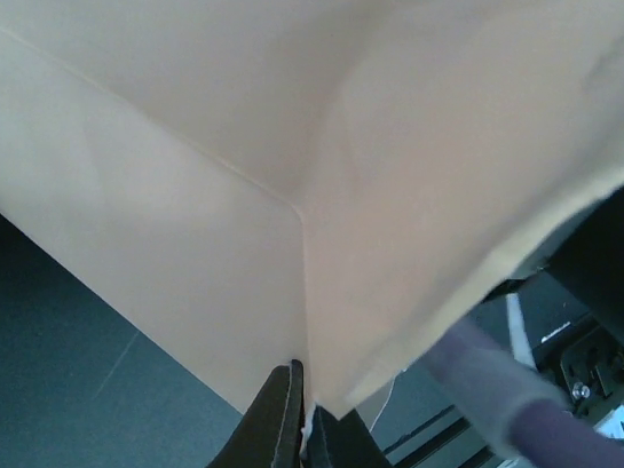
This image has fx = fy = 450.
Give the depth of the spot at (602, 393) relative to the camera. 40.1 cm
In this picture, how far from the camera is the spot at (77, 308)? 23.2 cm
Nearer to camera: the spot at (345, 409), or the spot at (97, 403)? The spot at (345, 409)
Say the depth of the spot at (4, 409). 21.0 cm
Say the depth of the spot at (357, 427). 6.5 cm
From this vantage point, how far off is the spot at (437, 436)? 32.3 cm
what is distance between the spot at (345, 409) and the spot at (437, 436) 29.1 cm
